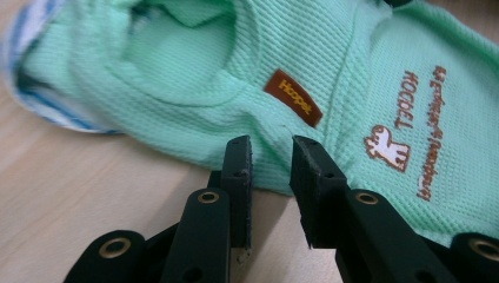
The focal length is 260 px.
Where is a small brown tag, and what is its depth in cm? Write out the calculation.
Location: (283, 87)
Opposite edges: (271, 79), (321, 117)
Span in pixels = √((321 - 271)² + (117 - 79)²) = 63 px
Real span ≈ 2.6 cm
Depth = focal length · real span / span in pixels = 260 · 2.6 / 63 = 10.7 cm
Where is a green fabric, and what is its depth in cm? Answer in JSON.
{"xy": [168, 63], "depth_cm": 10.9}
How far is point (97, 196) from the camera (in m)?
0.102
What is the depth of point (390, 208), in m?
0.064
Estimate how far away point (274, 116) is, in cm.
10.2
